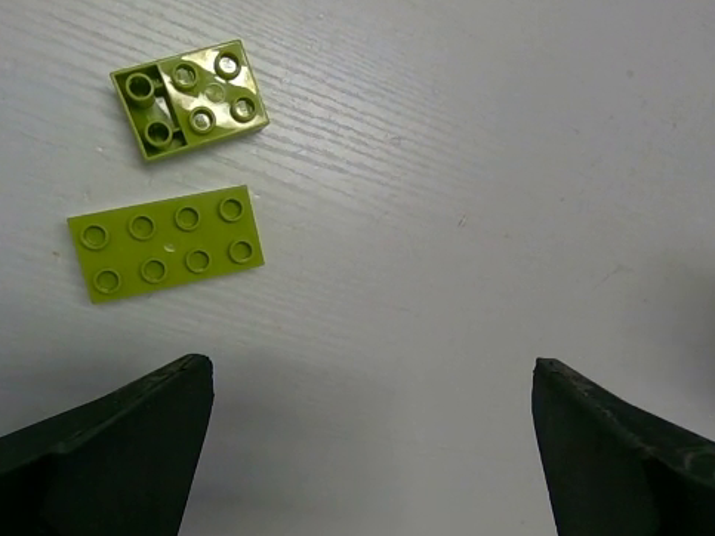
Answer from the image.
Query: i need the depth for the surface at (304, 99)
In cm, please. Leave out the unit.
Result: 24.7
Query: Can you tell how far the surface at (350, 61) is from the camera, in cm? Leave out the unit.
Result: 25.2
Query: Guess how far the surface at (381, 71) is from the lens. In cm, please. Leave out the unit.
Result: 25.6
